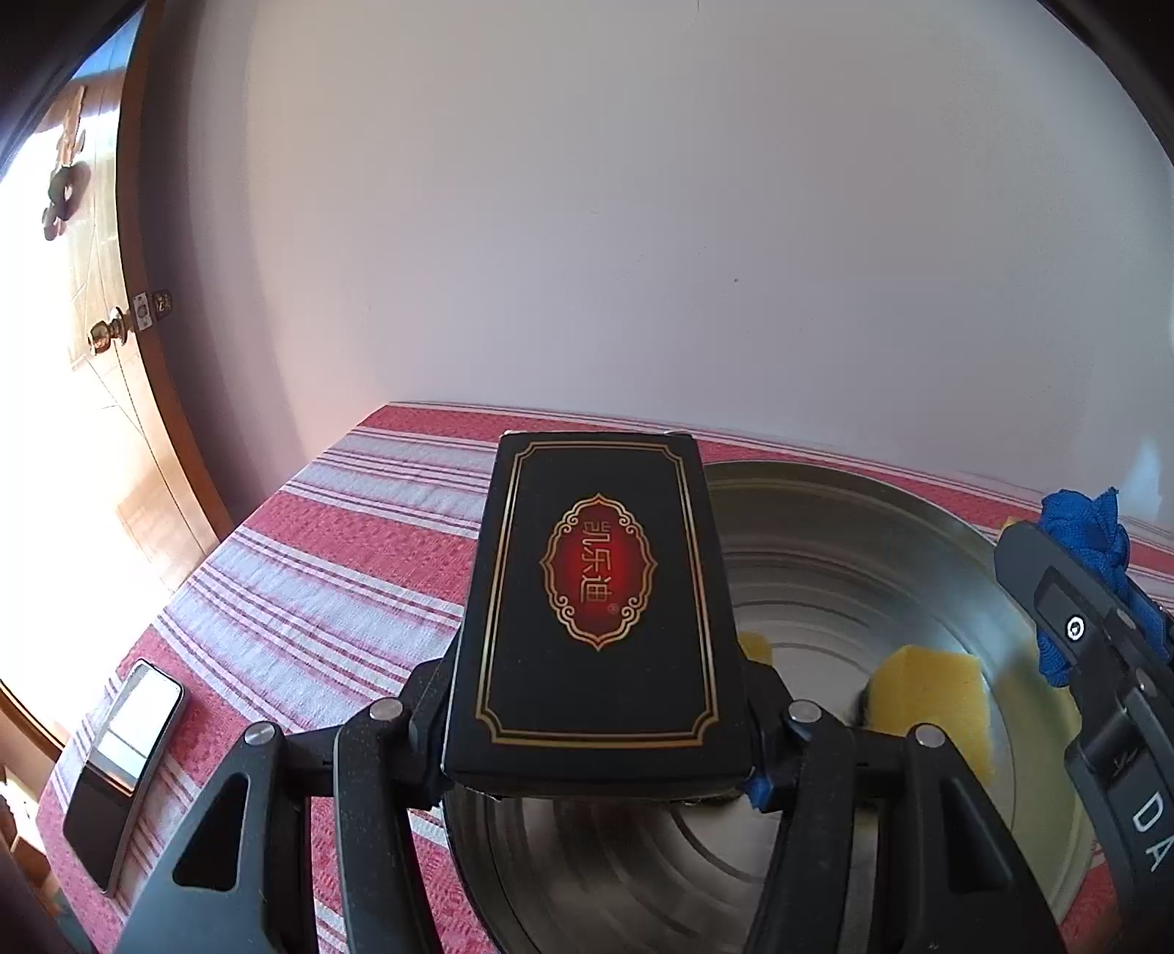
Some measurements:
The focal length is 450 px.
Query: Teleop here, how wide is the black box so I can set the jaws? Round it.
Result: 5 cm.
